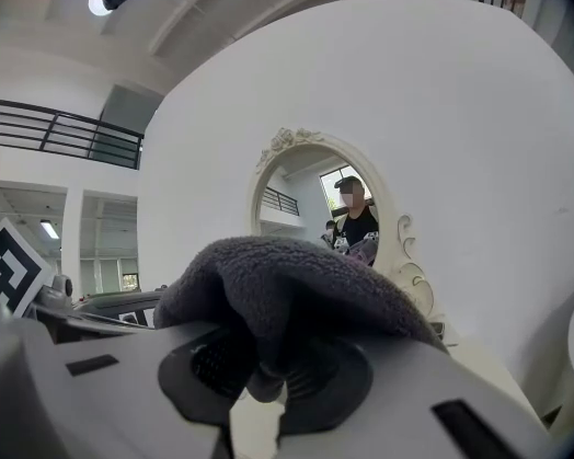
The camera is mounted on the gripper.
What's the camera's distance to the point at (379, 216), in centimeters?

around 44.9 cm

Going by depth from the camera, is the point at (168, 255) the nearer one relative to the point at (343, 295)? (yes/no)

no

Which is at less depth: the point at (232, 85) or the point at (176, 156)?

the point at (232, 85)

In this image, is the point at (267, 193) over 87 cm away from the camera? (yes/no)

no

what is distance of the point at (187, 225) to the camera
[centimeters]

around 96.3 cm

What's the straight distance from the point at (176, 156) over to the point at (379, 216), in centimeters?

around 146.1 cm

